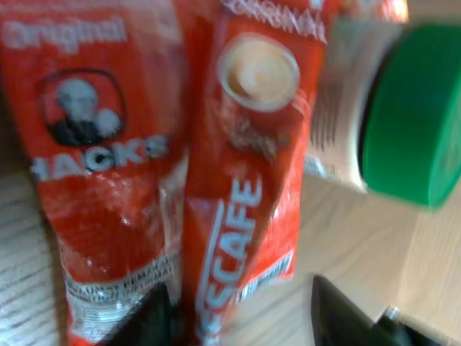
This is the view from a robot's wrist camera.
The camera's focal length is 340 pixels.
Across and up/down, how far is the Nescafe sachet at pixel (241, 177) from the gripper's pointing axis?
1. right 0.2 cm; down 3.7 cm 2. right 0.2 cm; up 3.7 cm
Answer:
2.
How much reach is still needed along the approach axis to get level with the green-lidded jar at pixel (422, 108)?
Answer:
2.8 cm
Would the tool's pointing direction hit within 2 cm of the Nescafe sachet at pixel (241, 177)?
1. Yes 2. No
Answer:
2.
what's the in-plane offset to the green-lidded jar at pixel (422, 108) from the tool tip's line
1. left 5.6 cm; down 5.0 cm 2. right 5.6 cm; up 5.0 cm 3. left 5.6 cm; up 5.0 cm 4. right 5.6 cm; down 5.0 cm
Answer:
2.
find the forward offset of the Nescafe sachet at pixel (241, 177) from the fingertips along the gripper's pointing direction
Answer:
0.8 cm
